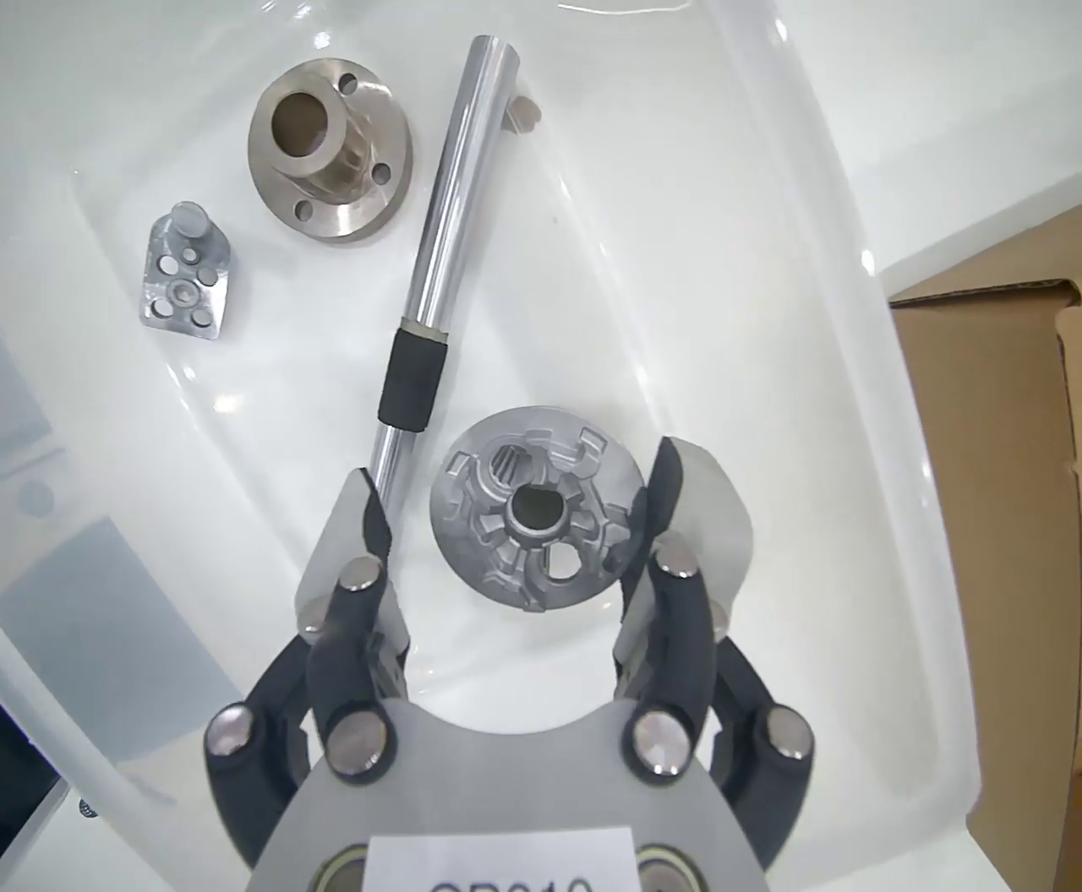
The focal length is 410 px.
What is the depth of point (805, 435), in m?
0.157
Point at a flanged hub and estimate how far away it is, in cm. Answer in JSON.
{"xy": [330, 139], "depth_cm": 12.0}
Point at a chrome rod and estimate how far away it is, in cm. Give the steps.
Location: (439, 246)
Endpoints: (413, 272), (458, 283)
Apparent span = √((458 - 413)² + (283 - 272)²) = 46 px
True span ≈ 1.5 cm
Distance = focal length × true span / apparent span = 410 × 1.5 / 46 = 13.4 cm
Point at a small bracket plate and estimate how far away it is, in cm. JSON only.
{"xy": [187, 271], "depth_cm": 14.7}
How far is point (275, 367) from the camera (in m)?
0.162
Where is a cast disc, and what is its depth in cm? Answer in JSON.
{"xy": [537, 519], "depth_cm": 12.1}
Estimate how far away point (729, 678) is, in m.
0.078
